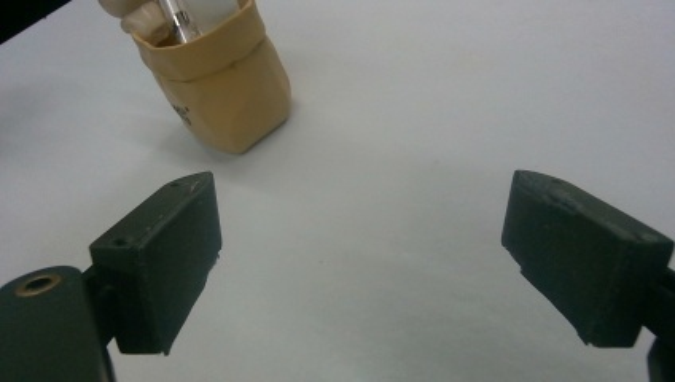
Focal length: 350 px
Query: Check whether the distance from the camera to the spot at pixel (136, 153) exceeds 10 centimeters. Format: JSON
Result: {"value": true}
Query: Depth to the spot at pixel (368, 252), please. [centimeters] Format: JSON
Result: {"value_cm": 16.5}
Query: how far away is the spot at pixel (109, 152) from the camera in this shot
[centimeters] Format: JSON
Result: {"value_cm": 25.3}
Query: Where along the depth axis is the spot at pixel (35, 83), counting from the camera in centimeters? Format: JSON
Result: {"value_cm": 34.7}
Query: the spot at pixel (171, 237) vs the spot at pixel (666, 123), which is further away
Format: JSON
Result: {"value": "spot at pixel (666, 123)"}
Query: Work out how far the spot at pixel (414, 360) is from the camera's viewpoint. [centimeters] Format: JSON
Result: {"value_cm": 13.3}
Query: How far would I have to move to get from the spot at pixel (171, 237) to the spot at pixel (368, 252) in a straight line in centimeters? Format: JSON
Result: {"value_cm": 10.6}
